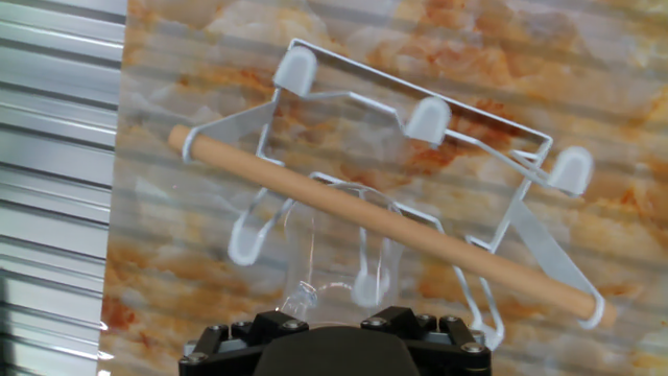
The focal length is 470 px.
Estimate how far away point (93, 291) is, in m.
0.504
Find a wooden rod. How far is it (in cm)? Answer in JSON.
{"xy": [377, 218], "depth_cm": 24.8}
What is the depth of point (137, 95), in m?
0.439
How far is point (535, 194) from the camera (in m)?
0.426
